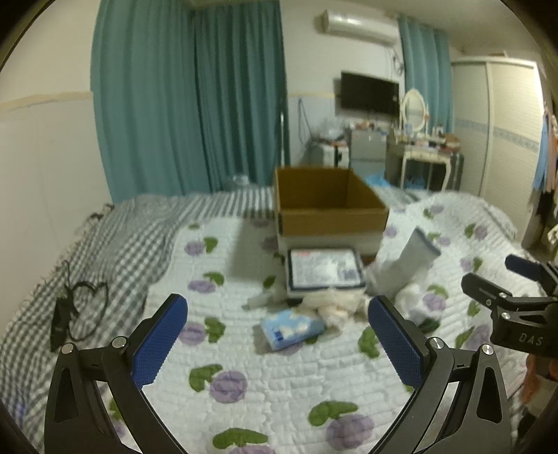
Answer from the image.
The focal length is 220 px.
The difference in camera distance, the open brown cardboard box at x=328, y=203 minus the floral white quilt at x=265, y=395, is 13.4 inches.
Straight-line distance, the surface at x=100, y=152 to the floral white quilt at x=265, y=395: 35.7 inches.
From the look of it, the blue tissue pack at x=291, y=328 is 9.6 inches from the camera.
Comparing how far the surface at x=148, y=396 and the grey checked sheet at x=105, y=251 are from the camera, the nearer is the surface at x=148, y=396.
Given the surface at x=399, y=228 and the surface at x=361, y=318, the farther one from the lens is the surface at x=399, y=228.
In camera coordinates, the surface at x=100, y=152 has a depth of 22.5 inches.
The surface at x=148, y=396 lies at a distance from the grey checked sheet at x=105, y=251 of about 16.9 inches.
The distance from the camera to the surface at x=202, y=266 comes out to 14.9 inches.
